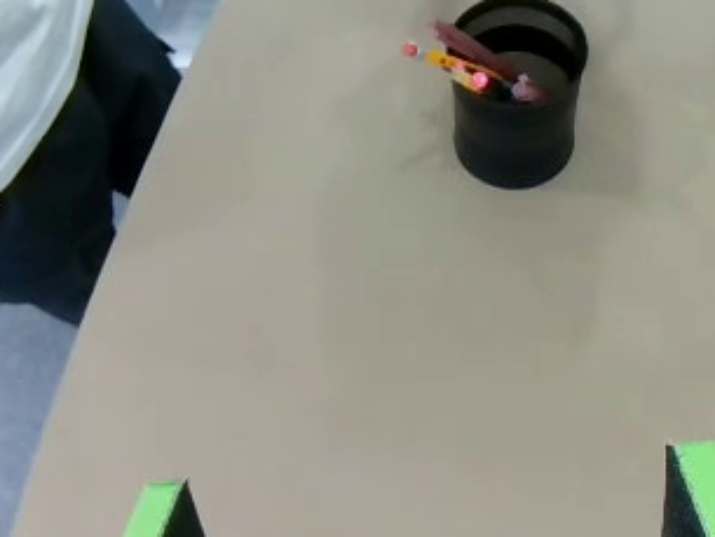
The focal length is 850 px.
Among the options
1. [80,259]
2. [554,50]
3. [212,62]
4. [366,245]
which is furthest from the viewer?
[80,259]

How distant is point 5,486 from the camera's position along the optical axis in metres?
1.518

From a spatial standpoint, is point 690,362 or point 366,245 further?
point 366,245

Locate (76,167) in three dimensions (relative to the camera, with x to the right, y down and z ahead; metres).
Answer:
(-0.285, -0.100, 0.826)

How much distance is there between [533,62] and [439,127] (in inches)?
3.67

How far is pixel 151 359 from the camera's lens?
0.540 meters

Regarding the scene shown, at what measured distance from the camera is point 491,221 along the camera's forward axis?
0.544m

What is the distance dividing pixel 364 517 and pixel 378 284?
0.146 m

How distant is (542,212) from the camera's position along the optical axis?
1.776ft

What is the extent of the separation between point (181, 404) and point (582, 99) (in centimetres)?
33.9

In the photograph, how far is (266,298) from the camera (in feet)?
1.787

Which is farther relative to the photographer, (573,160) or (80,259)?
(80,259)

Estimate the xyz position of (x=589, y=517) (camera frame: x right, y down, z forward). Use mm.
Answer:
(132, 144, 462)

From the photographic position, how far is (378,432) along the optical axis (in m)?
0.501

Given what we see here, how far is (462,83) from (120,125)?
0.560 meters

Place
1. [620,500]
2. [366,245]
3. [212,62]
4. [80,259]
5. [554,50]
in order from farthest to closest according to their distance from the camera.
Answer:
[80,259] → [212,62] → [366,245] → [554,50] → [620,500]

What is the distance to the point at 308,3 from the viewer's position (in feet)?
2.092

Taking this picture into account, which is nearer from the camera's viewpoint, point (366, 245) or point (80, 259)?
point (366, 245)

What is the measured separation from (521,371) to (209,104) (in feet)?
0.976

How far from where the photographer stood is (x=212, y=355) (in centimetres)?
53.5

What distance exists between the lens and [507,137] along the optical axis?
495 millimetres

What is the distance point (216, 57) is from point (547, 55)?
0.259 m

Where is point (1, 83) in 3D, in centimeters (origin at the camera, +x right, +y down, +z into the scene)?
(-31.5, -16.0, 69.2)
